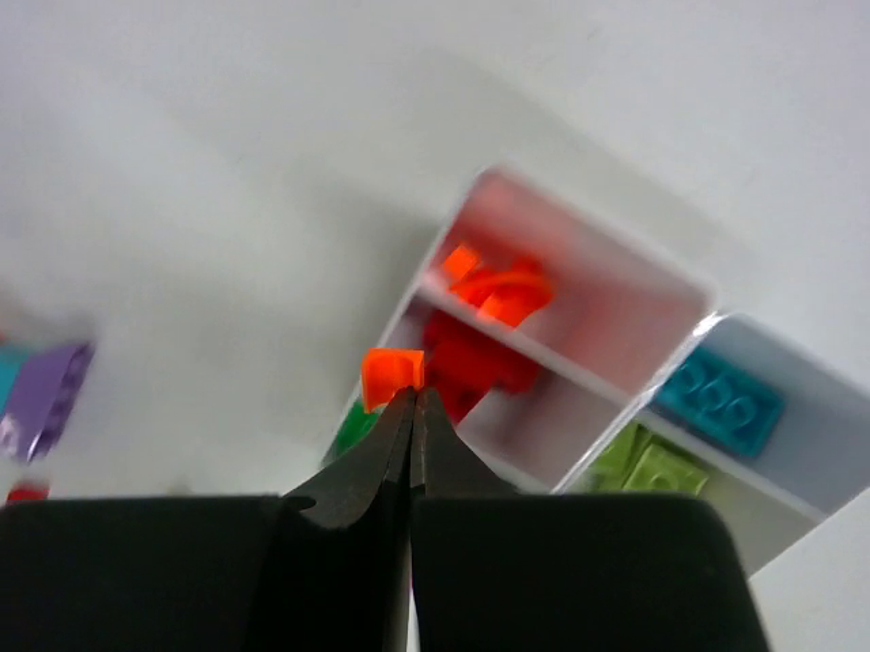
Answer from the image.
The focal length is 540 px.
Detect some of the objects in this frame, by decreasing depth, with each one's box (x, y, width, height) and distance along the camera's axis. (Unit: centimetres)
1. red block: [7, 482, 42, 21], 29.6 cm
2. light green toy brick: [624, 443, 84, 53], 28.2 cm
3. green block: [590, 421, 61, 71], 28.2 cm
4. light green toy brick: [593, 422, 46, 53], 28.1 cm
5. teal toy brick: [0, 344, 31, 69], 27.2 cm
6. purple toy block: [0, 342, 94, 120], 26.8 cm
7. teal toy brick: [654, 348, 130, 108], 26.1 cm
8. white compartment box: [377, 170, 493, 400], 24.4 cm

